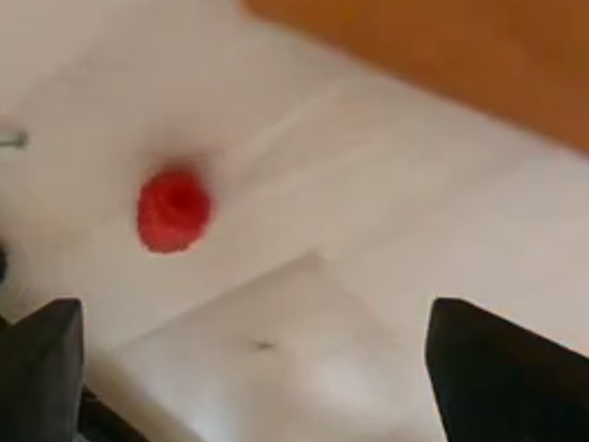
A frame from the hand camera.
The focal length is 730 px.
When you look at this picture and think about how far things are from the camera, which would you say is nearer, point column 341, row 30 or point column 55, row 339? Point column 55, row 339
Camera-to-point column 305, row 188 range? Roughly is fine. 23 centimeters
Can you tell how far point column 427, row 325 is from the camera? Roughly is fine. 10 centimeters
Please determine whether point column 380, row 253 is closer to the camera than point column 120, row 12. No
